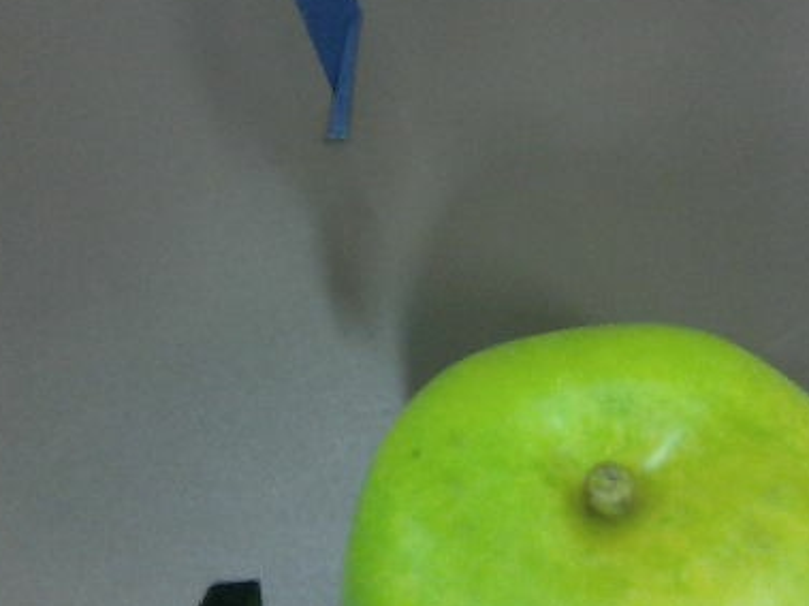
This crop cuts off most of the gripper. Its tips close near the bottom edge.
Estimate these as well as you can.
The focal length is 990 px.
Across and up/down, how far is the apple from where the TCP is pointing in metres? Return JSON. Use signs: + is left and up. Answer: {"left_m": -0.006, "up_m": 0.020}
what depth is the apple at
I need it in metres. Return JSON. Answer: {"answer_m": 0.133}
